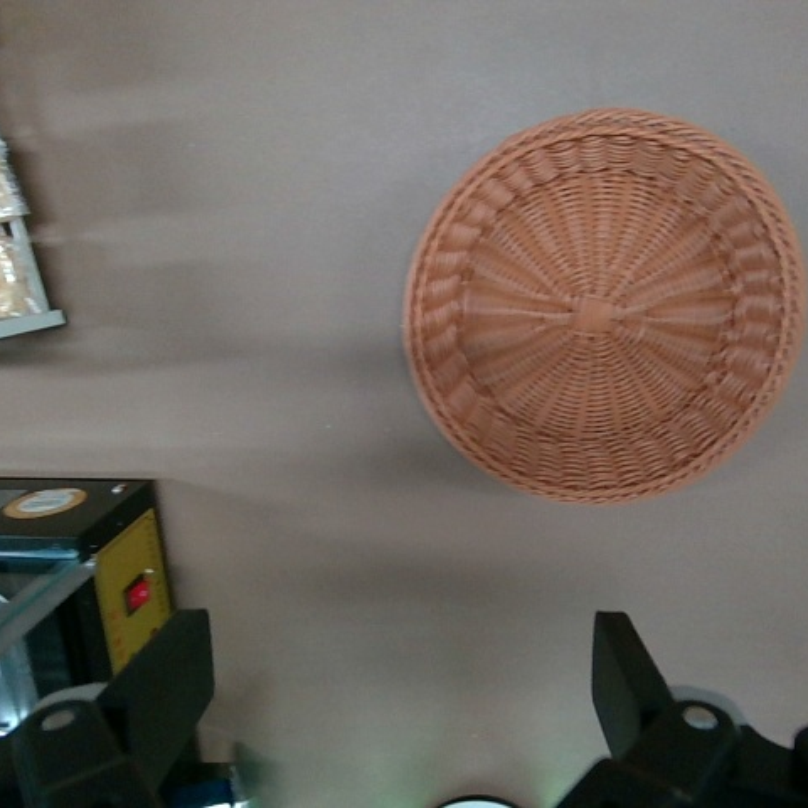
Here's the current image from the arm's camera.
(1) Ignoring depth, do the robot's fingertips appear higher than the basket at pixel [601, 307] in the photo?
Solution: No.
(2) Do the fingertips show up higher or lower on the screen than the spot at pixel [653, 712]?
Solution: The fingertips are higher in the frame.
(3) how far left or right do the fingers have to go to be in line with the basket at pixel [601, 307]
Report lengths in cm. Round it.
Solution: 13 centimetres to the right or so.
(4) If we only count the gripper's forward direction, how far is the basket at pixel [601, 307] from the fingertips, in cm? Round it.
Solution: I'd say 38 centimetres.
